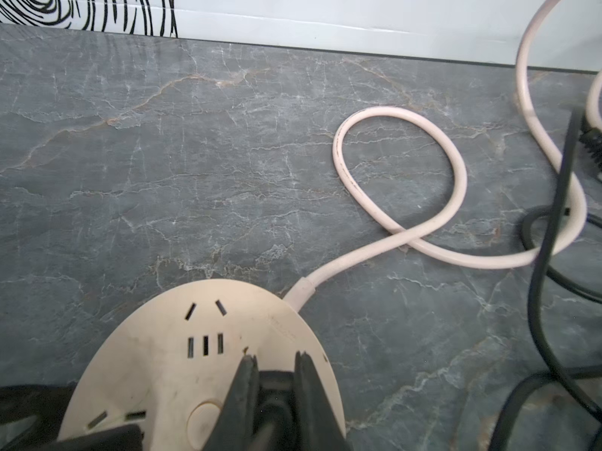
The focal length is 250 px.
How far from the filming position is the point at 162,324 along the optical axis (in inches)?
4.17

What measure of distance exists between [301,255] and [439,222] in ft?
0.297

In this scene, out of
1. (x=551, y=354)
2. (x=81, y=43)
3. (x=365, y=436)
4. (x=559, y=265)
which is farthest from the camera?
(x=81, y=43)

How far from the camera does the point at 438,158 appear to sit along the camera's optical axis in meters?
0.212

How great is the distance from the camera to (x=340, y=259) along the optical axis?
0.512 ft

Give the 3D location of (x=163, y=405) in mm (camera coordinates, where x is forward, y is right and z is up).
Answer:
(93, -54, -65)

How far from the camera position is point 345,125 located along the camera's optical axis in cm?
20.7

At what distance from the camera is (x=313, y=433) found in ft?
0.200

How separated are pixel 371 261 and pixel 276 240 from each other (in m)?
0.062

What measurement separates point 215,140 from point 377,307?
16.0cm

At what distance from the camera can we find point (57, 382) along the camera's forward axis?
0.113m

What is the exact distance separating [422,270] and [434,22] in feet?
0.866

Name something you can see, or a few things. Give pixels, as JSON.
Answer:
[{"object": "black plug", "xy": [274, 390]}]

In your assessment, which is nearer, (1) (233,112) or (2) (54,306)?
(2) (54,306)

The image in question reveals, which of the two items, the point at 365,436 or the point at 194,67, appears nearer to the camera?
the point at 365,436

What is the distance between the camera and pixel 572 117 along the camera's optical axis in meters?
0.250

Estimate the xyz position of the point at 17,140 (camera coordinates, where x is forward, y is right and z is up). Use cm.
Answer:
(16.9, -21.5, 6.0)

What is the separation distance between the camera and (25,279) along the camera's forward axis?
0.130 metres
